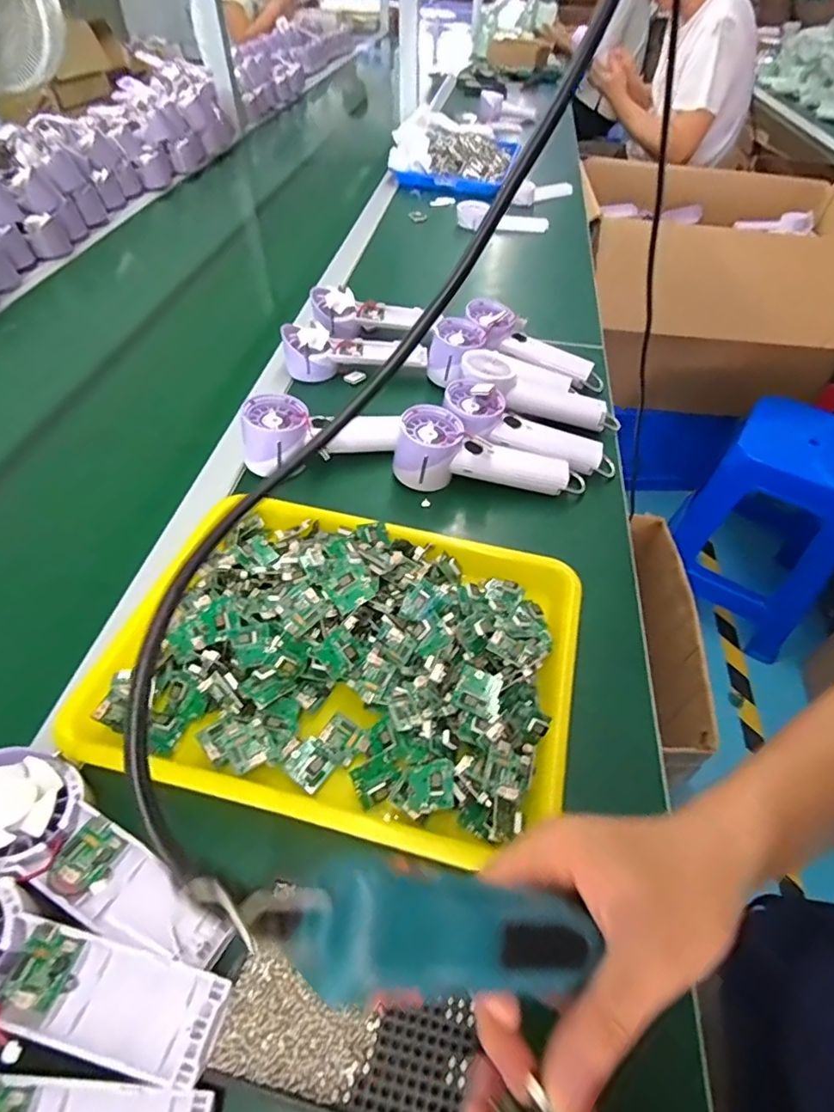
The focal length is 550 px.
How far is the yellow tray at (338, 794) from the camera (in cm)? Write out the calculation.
Edge pixels: (64, 700), (563, 807)
Physical size ≈ 39.0 cm
Size in pixels = √((563 - 64)² + (807 - 700)²) = 510 px
Distance = focal length · physical size / size in pixels = 550 · 39.0 / 510 = 42.1 cm
